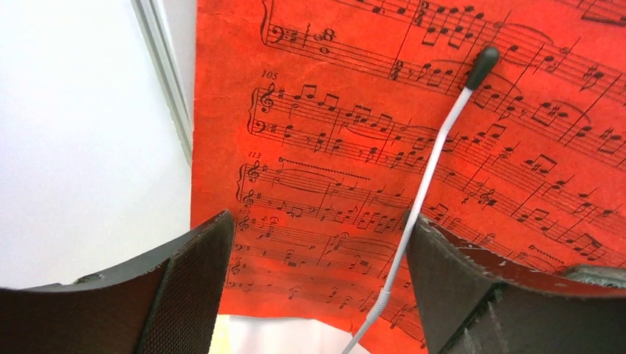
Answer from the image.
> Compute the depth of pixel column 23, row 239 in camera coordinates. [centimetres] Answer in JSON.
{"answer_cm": 40.0}
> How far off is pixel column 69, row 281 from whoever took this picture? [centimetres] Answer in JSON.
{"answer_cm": 47.0}
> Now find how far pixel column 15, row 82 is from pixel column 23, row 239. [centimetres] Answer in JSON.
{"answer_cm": 19.4}
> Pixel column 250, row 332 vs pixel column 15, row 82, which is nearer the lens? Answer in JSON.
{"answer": "pixel column 250, row 332"}
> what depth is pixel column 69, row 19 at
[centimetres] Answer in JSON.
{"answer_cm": 43.0}
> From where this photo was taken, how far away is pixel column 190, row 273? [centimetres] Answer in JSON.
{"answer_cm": 9.3}
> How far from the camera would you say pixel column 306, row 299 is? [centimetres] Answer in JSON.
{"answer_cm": 18.5}
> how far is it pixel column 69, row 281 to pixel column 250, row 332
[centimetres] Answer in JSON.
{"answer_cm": 42.7}
